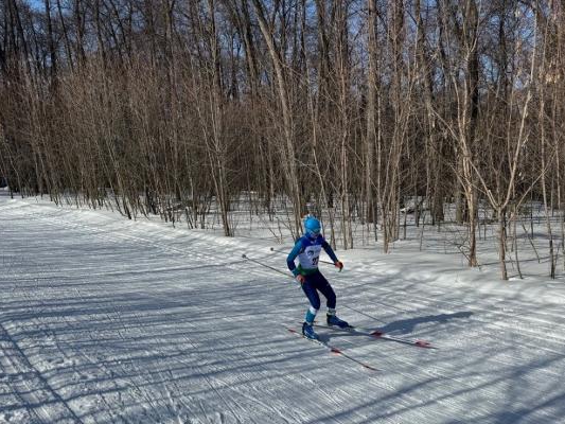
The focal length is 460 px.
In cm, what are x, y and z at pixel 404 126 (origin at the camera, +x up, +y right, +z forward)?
(193, 275, 1057)

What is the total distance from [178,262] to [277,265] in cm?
230

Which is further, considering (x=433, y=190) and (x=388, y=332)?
(x=433, y=190)

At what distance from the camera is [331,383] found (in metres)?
4.39

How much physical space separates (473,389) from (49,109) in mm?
29048

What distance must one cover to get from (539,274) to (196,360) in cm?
656

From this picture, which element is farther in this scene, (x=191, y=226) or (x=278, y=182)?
(x=278, y=182)

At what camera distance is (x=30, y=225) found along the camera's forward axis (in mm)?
18248

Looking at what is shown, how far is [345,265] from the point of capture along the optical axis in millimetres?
9800

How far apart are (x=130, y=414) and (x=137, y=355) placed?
3.92 feet

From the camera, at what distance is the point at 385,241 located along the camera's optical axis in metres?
10.8

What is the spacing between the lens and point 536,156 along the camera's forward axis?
9.15 m

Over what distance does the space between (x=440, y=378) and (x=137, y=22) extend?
34841mm

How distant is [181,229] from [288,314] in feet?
31.8

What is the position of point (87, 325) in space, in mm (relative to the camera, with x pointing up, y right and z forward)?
(-1420, -2431, 5691)

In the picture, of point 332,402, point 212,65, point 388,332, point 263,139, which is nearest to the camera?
point 332,402

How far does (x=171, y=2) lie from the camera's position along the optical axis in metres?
27.1

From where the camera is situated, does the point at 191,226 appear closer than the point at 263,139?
Yes

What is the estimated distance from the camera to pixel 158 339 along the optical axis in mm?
5322

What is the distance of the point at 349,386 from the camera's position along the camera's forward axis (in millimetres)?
4328

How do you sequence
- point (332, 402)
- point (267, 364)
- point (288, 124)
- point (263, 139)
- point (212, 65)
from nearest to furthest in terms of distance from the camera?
1. point (332, 402)
2. point (267, 364)
3. point (288, 124)
4. point (212, 65)
5. point (263, 139)

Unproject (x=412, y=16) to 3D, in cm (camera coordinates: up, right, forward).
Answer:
(468, 311, 1118)

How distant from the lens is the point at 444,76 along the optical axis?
1227cm
